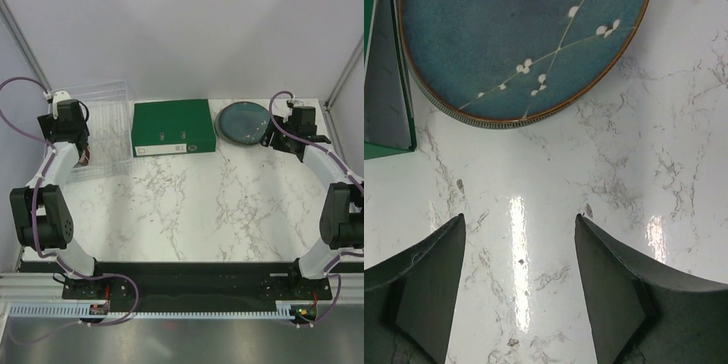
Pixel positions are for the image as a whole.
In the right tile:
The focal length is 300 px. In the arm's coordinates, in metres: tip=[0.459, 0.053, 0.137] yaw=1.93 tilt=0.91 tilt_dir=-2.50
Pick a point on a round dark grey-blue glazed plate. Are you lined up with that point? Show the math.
Round dark grey-blue glazed plate: at (510, 46)
Spot straight below the gripper: (566, 205)
Offset right in the picture ≈ -0.044 m
Offset up in the picture ≈ 0.139 m
Picture right, in the arm's axes = (cos(yaw), sin(yaw)) = (cos(1.93), sin(1.93)) = (-0.352, 0.936)
Picture up, in the arm's axes = (-sin(yaw), cos(yaw)) = (-0.936, -0.352)
Move = offset right × picture right + offset up × picture up = -0.044 × (-0.352, 0.936) + 0.139 × (-0.936, -0.352) = (-0.115, -0.090) m
New position = tip + move = (0.459, 0.053) + (-0.115, -0.090) = (0.344, -0.037) m
Length of the move = √((-0.115)² + (-0.090)²) = 0.146 m
Lined up (within 0.02 m)? 0.146 ≥ 0.02, so no
